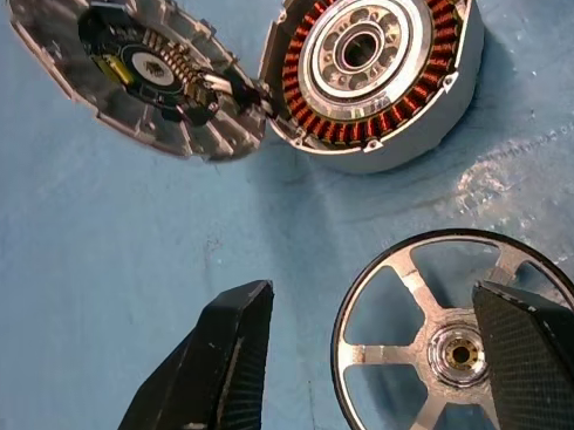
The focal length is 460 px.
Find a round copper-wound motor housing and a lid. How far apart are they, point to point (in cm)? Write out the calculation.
Round copper-wound motor housing: pixel (374, 49), depth ≈ 18.2 cm
Lid: pixel (152, 70), depth ≈ 16.6 cm
Gap in the image plane ≈ 8.4 cm
Depth gap = 18.2 - 16.6 = 1.6 cm
Distance = sqrt(gap in the image plane^2 + depth gap^2) = sqrt(8.4^2 + 1.6^2) = 8.6 cm
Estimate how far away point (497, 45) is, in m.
0.182
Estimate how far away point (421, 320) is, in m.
0.176
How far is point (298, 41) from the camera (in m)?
0.200
